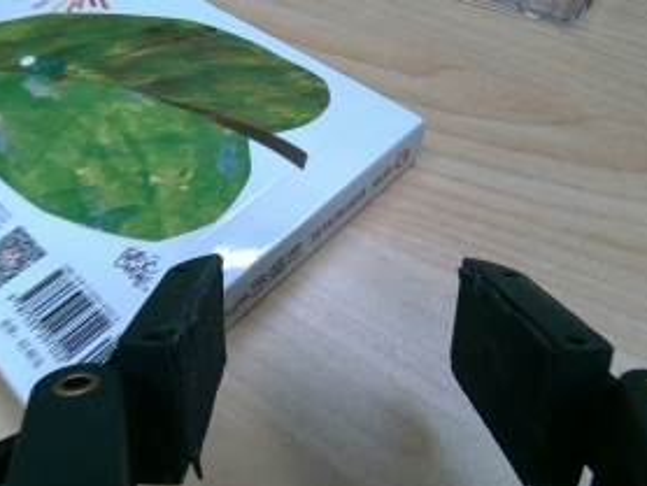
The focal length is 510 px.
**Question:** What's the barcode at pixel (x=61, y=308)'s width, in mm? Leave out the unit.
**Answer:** 14

